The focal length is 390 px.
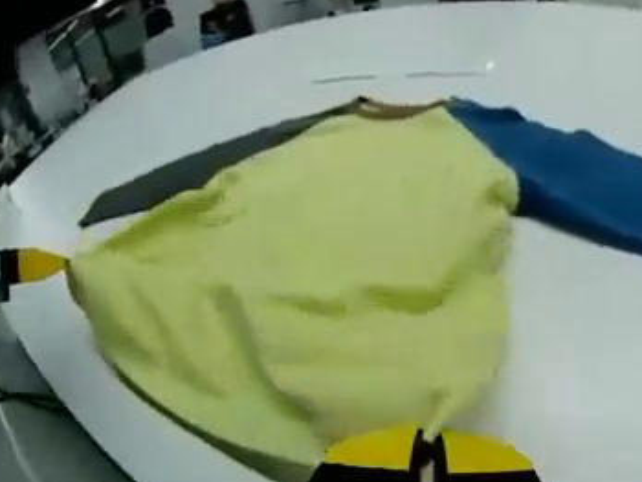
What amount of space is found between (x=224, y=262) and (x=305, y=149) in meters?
0.170

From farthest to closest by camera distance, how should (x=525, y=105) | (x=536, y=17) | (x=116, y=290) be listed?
(x=536, y=17) > (x=525, y=105) > (x=116, y=290)

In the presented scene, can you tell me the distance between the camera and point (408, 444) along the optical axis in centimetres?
9.1

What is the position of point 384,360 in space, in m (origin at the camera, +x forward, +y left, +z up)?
(0.191, -0.031, -0.061)

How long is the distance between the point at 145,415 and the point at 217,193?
9.05 inches

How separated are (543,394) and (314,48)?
2.725 ft

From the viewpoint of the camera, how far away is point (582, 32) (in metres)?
0.517

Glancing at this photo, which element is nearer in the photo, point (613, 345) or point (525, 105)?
point (613, 345)

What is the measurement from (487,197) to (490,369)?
0.448 ft

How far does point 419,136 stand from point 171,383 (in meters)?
0.306

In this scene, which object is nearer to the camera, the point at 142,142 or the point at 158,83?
the point at 142,142

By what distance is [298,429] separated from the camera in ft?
0.603

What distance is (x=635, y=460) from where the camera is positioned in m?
0.114

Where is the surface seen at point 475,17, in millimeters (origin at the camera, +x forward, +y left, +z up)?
(708, -313, 504)

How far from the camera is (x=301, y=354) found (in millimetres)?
210

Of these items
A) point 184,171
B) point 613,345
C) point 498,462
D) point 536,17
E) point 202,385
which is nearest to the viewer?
point 498,462

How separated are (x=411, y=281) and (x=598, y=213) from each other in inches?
5.61

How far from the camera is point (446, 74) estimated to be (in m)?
0.487

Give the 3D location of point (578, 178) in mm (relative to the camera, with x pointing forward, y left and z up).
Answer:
(250, -196, 51)

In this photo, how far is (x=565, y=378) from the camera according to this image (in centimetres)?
16.1

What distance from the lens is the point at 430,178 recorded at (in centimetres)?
30.5

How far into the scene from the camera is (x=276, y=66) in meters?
0.781
